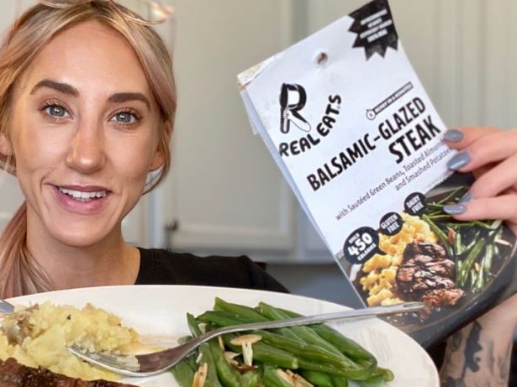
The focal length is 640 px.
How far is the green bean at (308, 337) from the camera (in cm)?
46.9
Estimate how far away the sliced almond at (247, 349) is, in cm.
46.4
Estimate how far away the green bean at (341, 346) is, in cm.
45.4
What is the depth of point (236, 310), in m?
0.479
